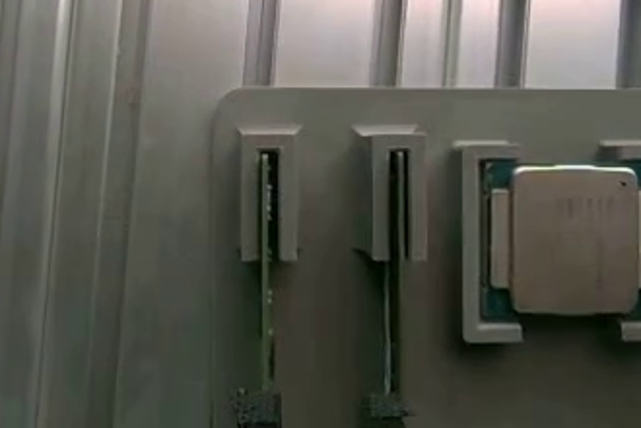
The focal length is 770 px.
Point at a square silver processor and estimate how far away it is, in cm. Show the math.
Position in the image: (575, 213)
Endpoints: (574, 166), (574, 314)
Size in pixels = 314 - 166 = 148 px
Real size ≈ 4.3 cm
Distance = focal length * real size / size in pixels = 770 * 4.3 / 148 = 22.4 cm
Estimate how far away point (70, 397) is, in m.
0.235
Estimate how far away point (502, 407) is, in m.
0.233
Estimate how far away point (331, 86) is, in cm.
24.1
